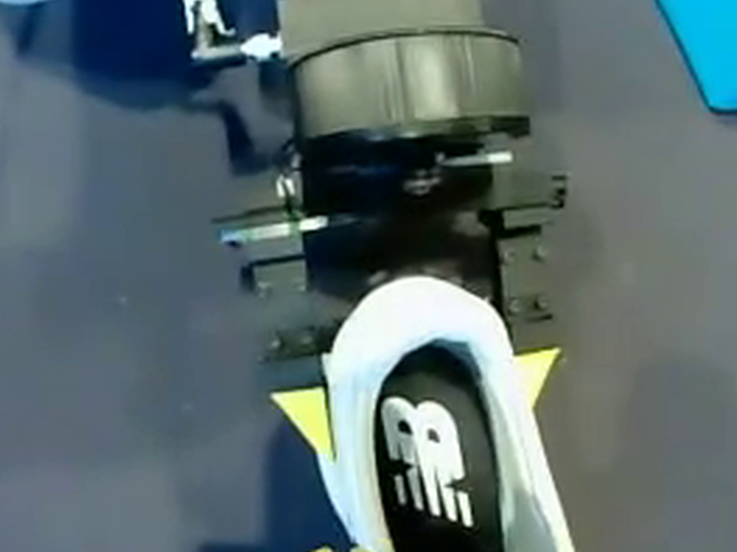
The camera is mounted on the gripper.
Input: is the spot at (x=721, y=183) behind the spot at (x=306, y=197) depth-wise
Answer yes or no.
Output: yes
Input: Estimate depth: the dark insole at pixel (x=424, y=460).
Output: 23.0 cm
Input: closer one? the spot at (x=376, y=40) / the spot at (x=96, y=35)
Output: the spot at (x=376, y=40)
